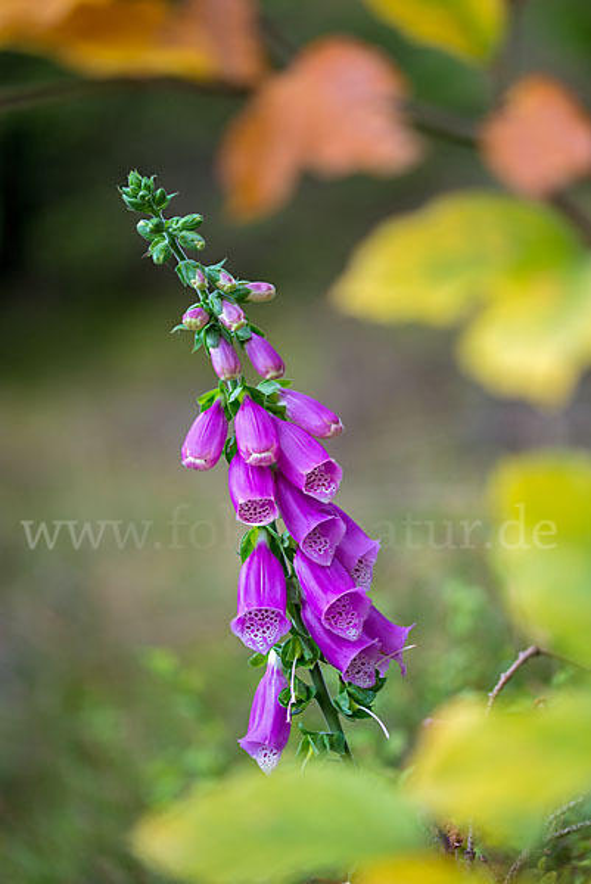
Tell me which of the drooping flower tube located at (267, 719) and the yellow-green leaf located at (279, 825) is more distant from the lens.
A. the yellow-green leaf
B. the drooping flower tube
B

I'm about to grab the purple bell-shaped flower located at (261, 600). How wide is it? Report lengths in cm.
1.9 centimetres

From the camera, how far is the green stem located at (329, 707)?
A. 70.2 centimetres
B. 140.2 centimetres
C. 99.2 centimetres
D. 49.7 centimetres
D

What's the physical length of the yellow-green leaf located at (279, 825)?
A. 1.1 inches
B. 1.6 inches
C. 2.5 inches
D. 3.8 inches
C

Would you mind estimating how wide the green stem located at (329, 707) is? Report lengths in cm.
0.5 centimetres

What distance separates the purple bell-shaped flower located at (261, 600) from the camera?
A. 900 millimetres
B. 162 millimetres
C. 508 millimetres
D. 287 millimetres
C

